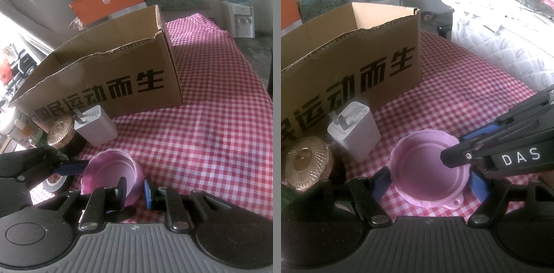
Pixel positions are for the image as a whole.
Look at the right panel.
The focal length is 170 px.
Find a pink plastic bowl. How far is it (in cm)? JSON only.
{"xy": [427, 169], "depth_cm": 15.3}
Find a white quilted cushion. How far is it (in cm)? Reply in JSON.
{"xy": [515, 40], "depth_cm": 42.4}
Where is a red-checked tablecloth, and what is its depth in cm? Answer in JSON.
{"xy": [463, 94], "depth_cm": 22.1}
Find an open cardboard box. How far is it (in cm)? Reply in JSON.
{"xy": [339, 67], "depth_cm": 13.0}
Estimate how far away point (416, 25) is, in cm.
15.8
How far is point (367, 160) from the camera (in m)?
0.17
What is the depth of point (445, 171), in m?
0.15
